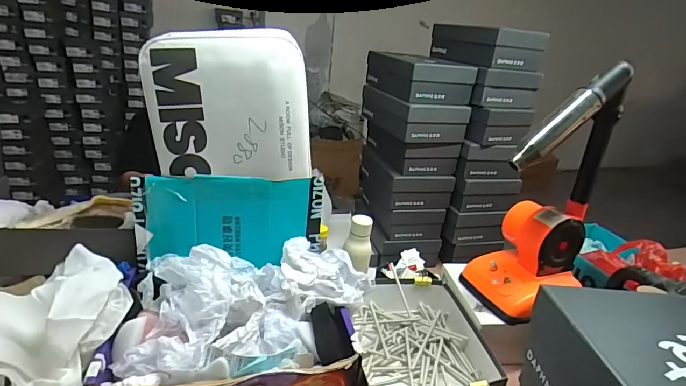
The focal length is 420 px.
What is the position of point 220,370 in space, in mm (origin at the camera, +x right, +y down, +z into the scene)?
(-181, 262, 617)

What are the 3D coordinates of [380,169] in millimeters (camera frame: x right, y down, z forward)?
(103, -64, 1163)

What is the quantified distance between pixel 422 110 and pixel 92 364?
0.81 metres

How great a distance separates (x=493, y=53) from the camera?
1007 mm

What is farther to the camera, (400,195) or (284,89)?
(400,195)

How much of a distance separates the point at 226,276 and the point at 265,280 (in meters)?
0.08

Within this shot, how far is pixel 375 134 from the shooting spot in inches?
48.55

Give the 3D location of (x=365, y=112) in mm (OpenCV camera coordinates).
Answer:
(68, -240, 1250)

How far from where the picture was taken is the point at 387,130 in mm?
1127

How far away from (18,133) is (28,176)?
24.8 centimetres

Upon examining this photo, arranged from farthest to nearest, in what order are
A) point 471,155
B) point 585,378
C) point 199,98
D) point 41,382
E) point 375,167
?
point 375,167
point 471,155
point 199,98
point 41,382
point 585,378

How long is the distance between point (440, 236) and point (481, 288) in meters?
0.28

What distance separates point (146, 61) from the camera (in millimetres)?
706

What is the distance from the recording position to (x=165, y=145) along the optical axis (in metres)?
0.76

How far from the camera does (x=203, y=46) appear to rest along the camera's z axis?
70.5 centimetres

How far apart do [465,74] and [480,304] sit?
0.54 meters

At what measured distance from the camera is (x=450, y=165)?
3.611ft

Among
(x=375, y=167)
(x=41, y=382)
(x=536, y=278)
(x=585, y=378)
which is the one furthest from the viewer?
(x=375, y=167)

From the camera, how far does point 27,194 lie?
2.39m

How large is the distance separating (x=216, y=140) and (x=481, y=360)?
0.65 metres

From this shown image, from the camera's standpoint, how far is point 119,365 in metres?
0.64

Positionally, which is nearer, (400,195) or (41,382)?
(41,382)

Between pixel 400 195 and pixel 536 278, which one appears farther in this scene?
pixel 400 195
